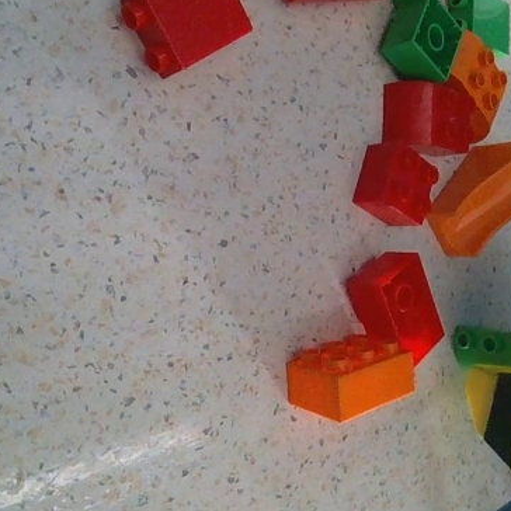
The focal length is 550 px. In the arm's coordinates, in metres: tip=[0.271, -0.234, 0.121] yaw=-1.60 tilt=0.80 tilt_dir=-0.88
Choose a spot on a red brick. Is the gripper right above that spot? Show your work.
Red brick: at (396, 302)
Going straight down, the gripper lands at: (45, 349)
Gap right in the picture ≈ 0.150 m
Gap up in the picture ≈ 0.009 m
Picture right, in the arm's axes = (cos(yaw), sin(yaw)) = (cos(-1.60), sin(-1.60)) = (-0.029, -1.000)
Picture up, in the arm's axes = (-sin(yaw), cos(yaw)) = (1.000, -0.029)
Move = gap right * picture right + gap up * picture up = 0.150 * (-0.029, -1.000) + 0.009 * (1.000, -0.029) = (0.005, -0.150) m
New position = tip + move = (0.271, -0.234) + (0.005, -0.150) = (0.276, -0.384) m
Distance to move = sqrt(0.005^2 + (-0.150)^2) = 0.150 m
Lined up (within 0.02 m)? 0.150 >= 0.02, so no
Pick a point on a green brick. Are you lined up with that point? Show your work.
Green brick: at (492, 346)
Going straight down, the gripper lands at: (45, 349)
Gap right in the picture ≈ 0.250 m
Gap up in the picture ≈ -0.023 m
Picture right, in the arm's axes = (cos(yaw), sin(yaw)) = (cos(-1.60), sin(-1.60)) = (-0.029, -1.000)
Picture up, in the arm's axes = (-sin(yaw), cos(yaw)) = (1.000, -0.029)
Move = gap right * picture right + gap up * picture up = 0.250 * (-0.029, -1.000) + (-0.023) * (1.000, -0.029) = (-0.030, -0.249) m
New position = tip + move = (0.271, -0.234) + (-0.030, -0.249) = (0.241, -0.483) m
Distance to move = sqrt((-0.030)^2 + (-0.249)^2) = 0.251 m
Lined up (within 0.02 m)? 0.251 >= 0.02, so no
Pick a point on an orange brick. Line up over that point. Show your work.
Orange brick: at (351, 378)
Going straight down, the gripper lands at: (45, 349)
Gap right in the picture ≈ 0.112 m
Gap up in the picture ≈ -0.019 m
Picture right, in the arm's axes = (cos(yaw), sin(yaw)) = (cos(-1.60), sin(-1.60)) = (-0.029, -1.000)
Picture up, in the arm's axes = (-sin(yaw), cos(yaw)) = (1.000, -0.029)
Move = gap right * picture right + gap up * picture up = 0.112 * (-0.029, -1.000) + (-0.019) * (1.000, -0.029) = (-0.022, -0.111) m
New position = tip + move = (0.271, -0.234) + (-0.022, -0.111) = (0.249, -0.345) m
Distance to move = sqrt((-0.022)^2 + (-0.111)^2) = 0.113 m
Lined up before moving (within 0.02 m)? 0.113 >= 0.02, so no
